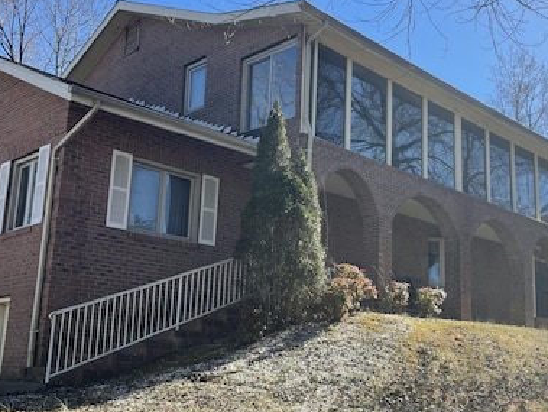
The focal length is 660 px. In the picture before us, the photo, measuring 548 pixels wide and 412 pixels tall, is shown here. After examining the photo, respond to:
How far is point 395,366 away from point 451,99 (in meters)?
8.96

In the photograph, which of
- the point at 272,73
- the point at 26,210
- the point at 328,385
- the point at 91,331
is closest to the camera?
the point at 328,385

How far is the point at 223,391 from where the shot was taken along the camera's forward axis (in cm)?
683

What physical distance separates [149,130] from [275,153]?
7.03 feet

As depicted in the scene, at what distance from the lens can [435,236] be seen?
57.9 ft

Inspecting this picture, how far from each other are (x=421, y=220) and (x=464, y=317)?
11.5 ft

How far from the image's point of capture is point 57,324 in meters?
9.11

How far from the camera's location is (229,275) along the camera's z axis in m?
10.6

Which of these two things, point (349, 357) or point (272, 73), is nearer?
point (349, 357)

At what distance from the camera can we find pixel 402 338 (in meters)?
8.91

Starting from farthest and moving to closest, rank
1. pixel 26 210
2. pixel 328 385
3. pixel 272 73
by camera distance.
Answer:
pixel 272 73, pixel 26 210, pixel 328 385

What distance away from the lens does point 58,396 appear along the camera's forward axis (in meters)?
7.57

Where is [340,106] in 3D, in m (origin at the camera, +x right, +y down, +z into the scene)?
(1.31, -1.95, 12.90)

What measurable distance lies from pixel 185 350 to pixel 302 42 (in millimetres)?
5996

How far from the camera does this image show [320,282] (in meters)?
9.72

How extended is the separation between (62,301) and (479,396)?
570cm

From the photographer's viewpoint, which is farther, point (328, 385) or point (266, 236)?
point (266, 236)

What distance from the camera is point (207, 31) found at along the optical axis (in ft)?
47.4

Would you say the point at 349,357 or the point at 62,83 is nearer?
the point at 349,357

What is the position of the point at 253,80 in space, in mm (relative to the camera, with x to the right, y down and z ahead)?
(-396, -2540, 13466)

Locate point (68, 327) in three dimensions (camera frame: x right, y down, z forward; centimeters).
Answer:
(-262, 156, 871)

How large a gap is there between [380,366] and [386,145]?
6.84m

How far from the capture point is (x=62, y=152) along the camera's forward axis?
32.4ft
